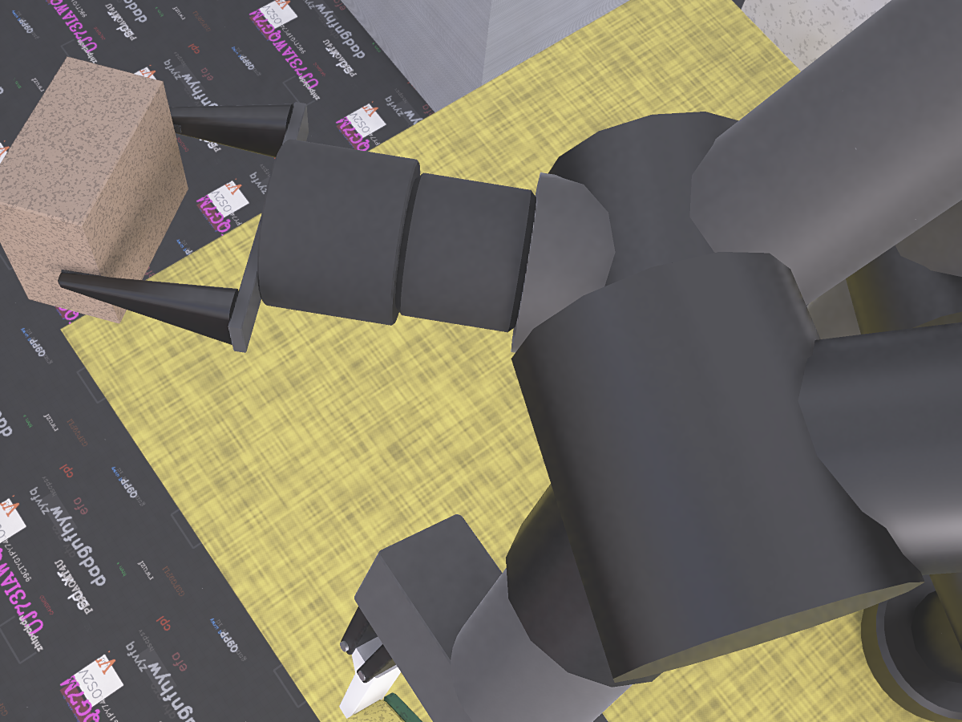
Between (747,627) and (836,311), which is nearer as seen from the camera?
(747,627)

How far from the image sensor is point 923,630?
2.447ft

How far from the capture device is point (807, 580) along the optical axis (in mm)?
255

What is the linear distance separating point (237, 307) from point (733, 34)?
66.2 cm

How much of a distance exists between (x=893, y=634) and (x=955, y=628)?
0.248ft

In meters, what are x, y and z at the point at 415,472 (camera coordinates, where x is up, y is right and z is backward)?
(-0.081, -0.048, -0.816)

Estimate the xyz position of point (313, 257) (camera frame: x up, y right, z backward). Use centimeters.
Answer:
(4.5, -7.2, -48.3)

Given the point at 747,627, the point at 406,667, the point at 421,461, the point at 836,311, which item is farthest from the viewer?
the point at 421,461

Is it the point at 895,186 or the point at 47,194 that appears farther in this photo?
the point at 47,194

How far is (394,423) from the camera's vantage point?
32.63 inches

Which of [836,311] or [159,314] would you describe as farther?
[836,311]

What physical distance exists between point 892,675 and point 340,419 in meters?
0.425

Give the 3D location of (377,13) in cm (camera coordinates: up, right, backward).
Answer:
(62.1, -18.5, -199.1)

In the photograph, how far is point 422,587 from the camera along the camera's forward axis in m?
0.416

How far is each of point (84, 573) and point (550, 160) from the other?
1101 mm

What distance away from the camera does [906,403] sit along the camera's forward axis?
26.9 cm

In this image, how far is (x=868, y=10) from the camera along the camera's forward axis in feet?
3.468

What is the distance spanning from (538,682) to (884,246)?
240mm

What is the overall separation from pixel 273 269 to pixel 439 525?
138 millimetres

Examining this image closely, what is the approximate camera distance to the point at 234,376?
0.833 m

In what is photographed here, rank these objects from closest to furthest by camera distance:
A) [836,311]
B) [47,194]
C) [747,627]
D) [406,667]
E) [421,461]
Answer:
1. [747,627]
2. [406,667]
3. [47,194]
4. [836,311]
5. [421,461]

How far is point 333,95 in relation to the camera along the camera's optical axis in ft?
6.644

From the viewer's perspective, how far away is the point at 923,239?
0.636 m
